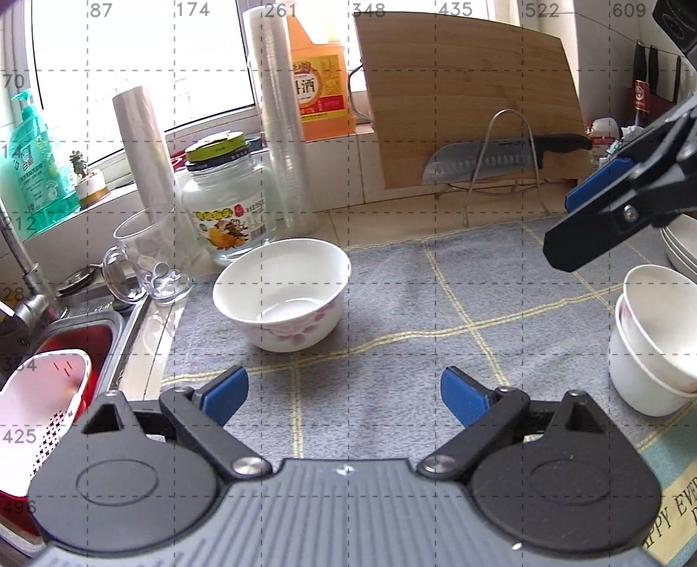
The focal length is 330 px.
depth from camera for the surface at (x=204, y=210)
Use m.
I'd say 0.327m.
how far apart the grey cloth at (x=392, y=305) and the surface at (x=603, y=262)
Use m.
Close to 0.272m.
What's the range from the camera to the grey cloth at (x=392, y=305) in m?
I'd estimate 0.282m.
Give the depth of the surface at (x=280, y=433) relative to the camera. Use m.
I'd say 0.197m.
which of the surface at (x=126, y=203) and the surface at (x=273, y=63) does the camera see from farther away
The surface at (x=126, y=203) is further.
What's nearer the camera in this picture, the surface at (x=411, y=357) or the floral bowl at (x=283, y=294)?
The surface at (x=411, y=357), I think.
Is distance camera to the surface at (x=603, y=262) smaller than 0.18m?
No
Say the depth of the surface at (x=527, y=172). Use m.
Roughly 0.373m from the viewpoint.
